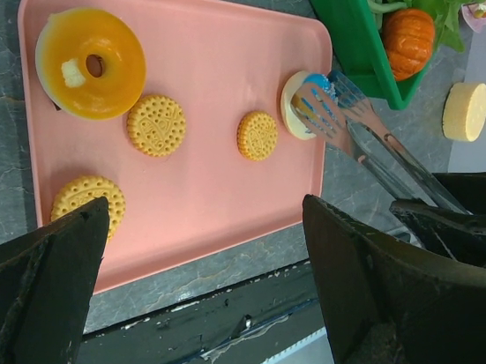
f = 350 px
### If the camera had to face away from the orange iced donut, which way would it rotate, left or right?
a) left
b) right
b)

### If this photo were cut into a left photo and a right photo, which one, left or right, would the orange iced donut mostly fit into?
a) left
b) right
a)

